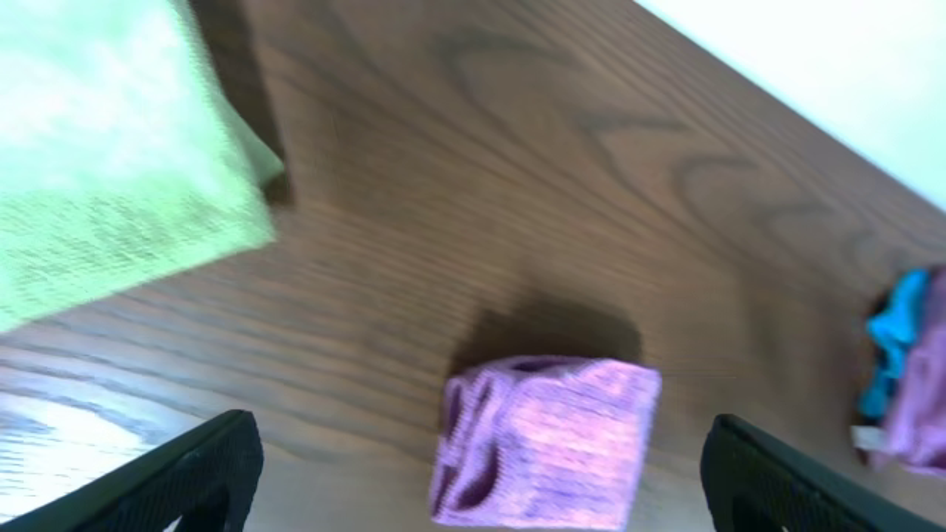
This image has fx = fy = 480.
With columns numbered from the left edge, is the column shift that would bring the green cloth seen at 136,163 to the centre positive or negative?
positive

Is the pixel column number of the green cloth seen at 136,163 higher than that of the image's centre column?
no

